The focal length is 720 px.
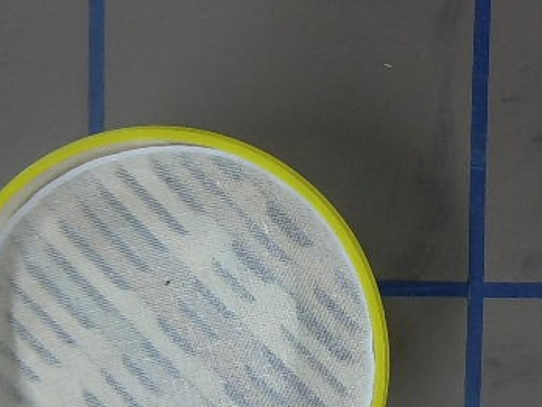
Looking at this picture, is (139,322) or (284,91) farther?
(284,91)

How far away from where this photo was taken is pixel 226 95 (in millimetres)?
465

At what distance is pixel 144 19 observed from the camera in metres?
0.47

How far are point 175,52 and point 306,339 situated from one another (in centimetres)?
20.7

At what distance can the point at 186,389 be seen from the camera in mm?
377

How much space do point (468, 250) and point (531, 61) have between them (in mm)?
125

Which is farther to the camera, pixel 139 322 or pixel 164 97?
pixel 164 97

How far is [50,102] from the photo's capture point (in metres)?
0.48

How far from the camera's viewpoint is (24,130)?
47.7cm

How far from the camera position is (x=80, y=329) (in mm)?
381

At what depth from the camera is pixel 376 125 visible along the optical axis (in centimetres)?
45.7

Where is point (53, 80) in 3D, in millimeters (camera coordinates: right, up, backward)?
(-138, 78, -476)

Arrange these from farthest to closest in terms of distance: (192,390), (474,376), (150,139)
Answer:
(474,376) > (192,390) > (150,139)

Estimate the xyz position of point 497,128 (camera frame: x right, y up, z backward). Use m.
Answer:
(0.143, 0.047, -0.450)

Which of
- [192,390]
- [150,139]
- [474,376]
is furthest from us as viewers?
[474,376]

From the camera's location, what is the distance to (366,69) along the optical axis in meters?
0.46

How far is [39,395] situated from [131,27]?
9.16 inches

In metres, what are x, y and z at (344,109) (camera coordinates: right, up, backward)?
(0.047, 0.059, -0.459)

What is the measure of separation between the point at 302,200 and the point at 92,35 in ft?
0.66

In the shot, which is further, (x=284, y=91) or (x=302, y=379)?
(x=284, y=91)

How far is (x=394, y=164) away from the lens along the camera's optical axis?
45.5cm

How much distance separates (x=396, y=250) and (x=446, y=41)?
0.442 ft

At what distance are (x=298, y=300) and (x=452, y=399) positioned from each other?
0.15 m
